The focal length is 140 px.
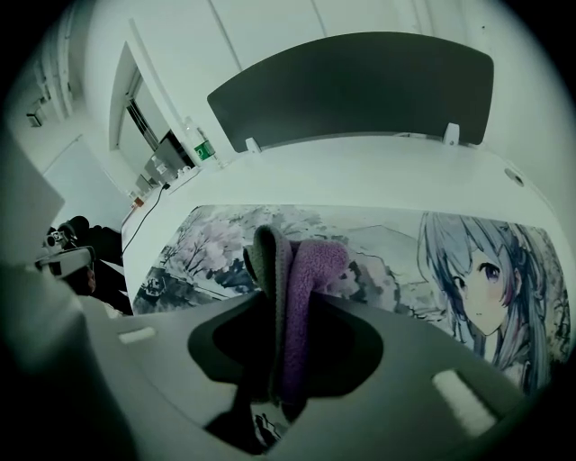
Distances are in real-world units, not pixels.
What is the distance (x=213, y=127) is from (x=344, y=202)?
27.74 inches

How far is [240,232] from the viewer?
200 millimetres

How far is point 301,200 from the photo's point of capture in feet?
0.671

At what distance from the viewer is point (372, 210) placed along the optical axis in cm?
15.3

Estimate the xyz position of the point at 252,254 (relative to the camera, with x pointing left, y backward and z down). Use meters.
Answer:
(0.028, -0.102, 0.022)

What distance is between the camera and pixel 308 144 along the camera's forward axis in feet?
1.158

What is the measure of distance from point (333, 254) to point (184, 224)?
348mm

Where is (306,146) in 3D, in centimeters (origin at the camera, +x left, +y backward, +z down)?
(-5.1, -34.8, -22.3)

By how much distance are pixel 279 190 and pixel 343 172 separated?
0.118 metres

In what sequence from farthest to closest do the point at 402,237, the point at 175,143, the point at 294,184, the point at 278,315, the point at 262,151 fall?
the point at 175,143 → the point at 262,151 → the point at 294,184 → the point at 402,237 → the point at 278,315

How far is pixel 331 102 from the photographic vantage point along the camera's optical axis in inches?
10.07

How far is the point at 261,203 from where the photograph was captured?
233 mm

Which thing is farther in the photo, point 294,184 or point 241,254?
point 294,184

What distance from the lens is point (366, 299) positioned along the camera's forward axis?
0.098 m

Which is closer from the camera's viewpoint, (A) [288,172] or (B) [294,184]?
(B) [294,184]

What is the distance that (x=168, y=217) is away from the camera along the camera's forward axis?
0.367 meters

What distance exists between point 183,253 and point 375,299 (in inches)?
11.74

